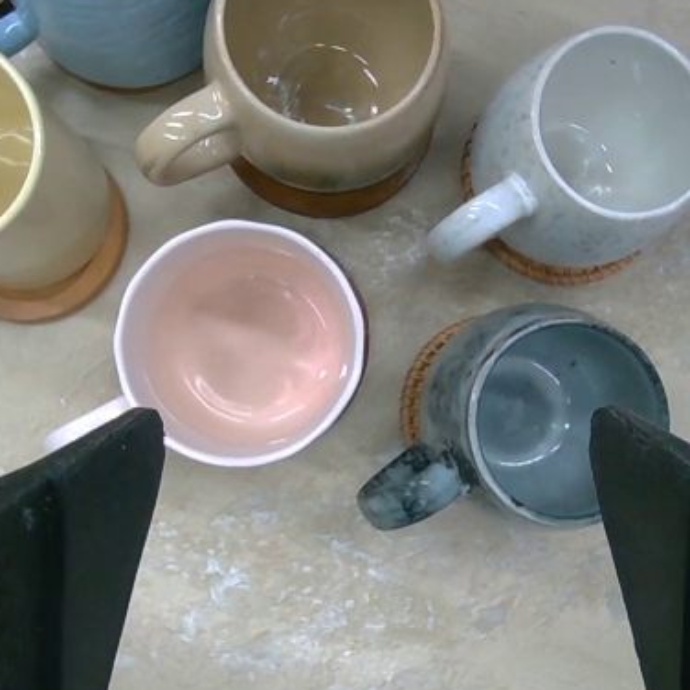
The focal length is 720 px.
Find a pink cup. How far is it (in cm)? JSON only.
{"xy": [241, 325], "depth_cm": 34.0}
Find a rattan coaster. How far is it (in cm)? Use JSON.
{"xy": [44, 305], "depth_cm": 33.5}
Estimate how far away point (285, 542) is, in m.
0.350
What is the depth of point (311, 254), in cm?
26.1
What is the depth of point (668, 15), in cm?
38.5
